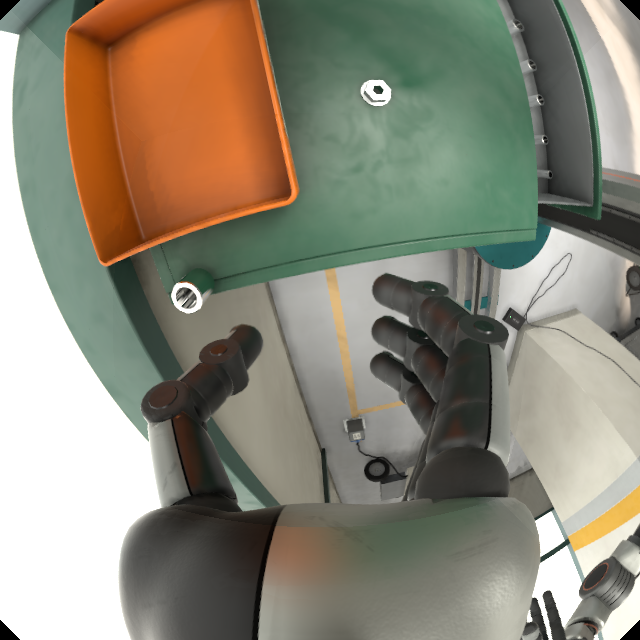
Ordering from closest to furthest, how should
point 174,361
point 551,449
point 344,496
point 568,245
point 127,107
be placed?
point 127,107
point 174,361
point 551,449
point 568,245
point 344,496

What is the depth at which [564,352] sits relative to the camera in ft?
2.987

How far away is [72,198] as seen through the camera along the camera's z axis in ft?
0.512

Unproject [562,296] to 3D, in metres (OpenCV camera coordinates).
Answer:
(1.446, -0.140, 1.101)

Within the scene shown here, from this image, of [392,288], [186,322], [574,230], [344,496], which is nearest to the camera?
[392,288]

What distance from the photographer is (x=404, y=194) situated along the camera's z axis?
208 mm

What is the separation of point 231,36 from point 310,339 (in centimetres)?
106.5

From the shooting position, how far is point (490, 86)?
147 millimetres

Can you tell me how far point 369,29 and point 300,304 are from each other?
953 millimetres

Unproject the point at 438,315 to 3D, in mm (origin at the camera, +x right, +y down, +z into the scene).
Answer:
(42, -2, 86)

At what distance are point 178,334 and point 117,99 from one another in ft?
1.031

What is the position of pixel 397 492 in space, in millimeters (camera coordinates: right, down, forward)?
(581, 1292, 1629)

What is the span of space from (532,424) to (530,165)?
1524mm

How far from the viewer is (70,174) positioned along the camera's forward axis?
14.4cm

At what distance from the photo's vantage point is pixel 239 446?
0.459 m

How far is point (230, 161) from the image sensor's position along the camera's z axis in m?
0.183

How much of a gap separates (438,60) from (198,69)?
0.213 m

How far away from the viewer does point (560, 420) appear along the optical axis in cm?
84.2

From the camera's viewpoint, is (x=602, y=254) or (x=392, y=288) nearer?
(x=392, y=288)

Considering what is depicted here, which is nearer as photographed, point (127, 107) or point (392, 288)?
point (392, 288)

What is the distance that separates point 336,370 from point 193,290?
3.522 feet

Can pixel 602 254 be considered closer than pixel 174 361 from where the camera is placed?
No

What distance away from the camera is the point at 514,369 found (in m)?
1.257
